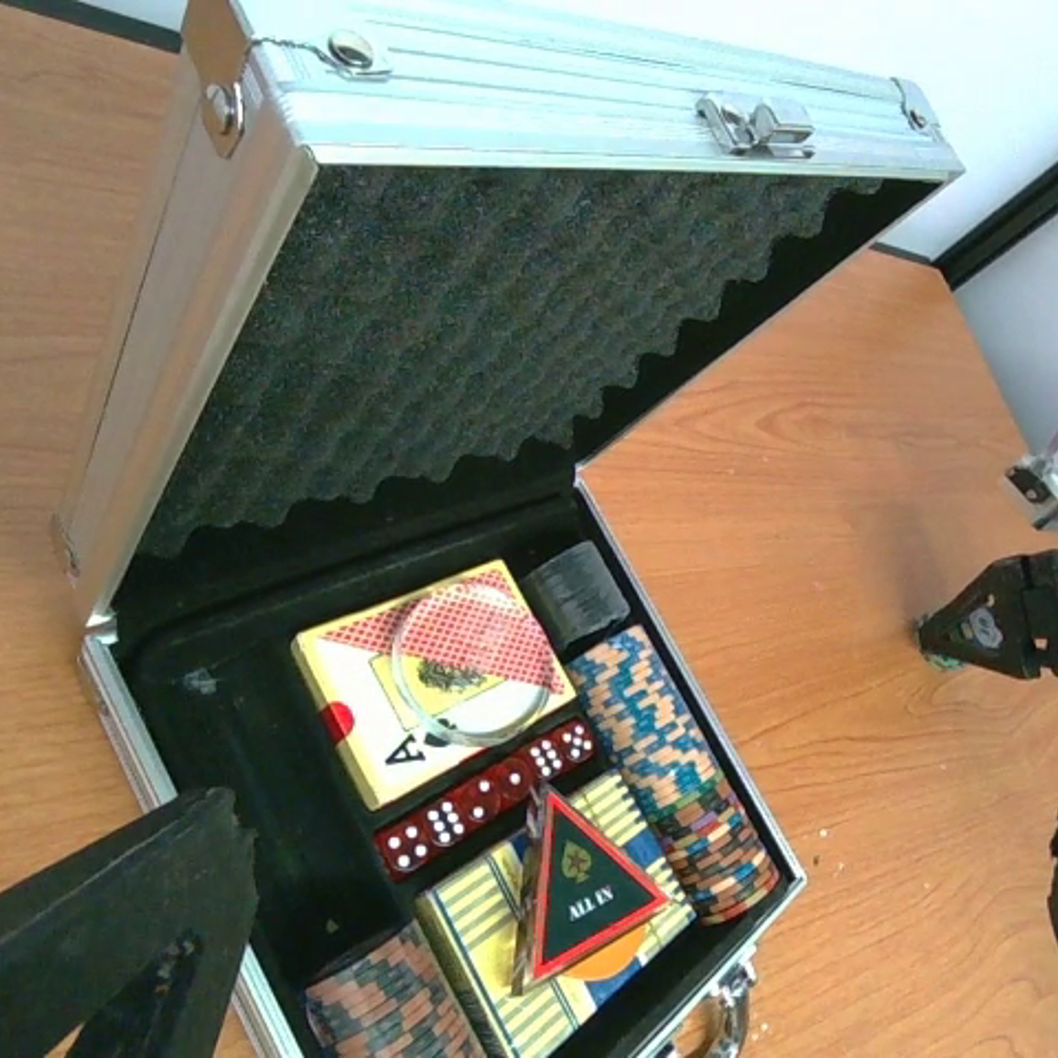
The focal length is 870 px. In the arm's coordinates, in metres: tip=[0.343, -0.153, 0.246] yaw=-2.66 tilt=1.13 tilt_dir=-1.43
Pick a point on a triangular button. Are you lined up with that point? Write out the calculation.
Triangular button: pixel (587, 893)
Spot straight below the gripper: (201, 1004)
Gap right in the picture ~ 0.107 m
Gap up in the picture ~ 0.037 m
Picture right, in the arm's axes = (cos(yaw), sin(yaw)) = (cos(-2.66), sin(-2.66)) = (-0.886, -0.463)
Picture up, in the arm's axes = (-sin(yaw), cos(yaw)) = (0.463, -0.886)
Move = gap right * picture right + gap up * picture up = 0.107 * (-0.886, -0.463) + 0.037 * (0.463, -0.886) = (-0.078, -0.082) m
New position = tip + move = (0.343, -0.153) + (-0.078, -0.082) = (0.265, -0.235) m
Length of the move = sqrt((-0.078)**2 + (-0.082)**2) = 0.113 m
Lined up (within 0.02 m)? 0.113 >= 0.02, so no
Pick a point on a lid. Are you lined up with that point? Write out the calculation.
Lid: pixel (538, 210)
Spot straight below the gripper: (201, 1004)
Gap right in the picture ~ -0.010 m, ignoring height (the point only appears right of the landing spot because of the viewpoint)
Gap up in the picture ~ 0.136 m
Picture right, in the arm's axes = (cos(yaw), sin(yaw)) = (cos(-2.66), sin(-2.66)) = (-0.886, -0.463)
Picture up, in the arm's axes = (-sin(yaw), cos(yaw)) = (0.463, -0.886)
Move = gap right * picture right + gap up * picture up = -0.010 * (-0.886, -0.463) + 0.136 * (0.463, -0.886) = (0.072, -0.116) m
New position = tip + move = (0.343, -0.153) + (0.072, -0.116) = (0.415, -0.269) m
Length of the move = sqrt(0.072**2 + (-0.116)**2) = 0.137 m
Lined up (within 0.02 m)? 0.137 >= 0.02, so no
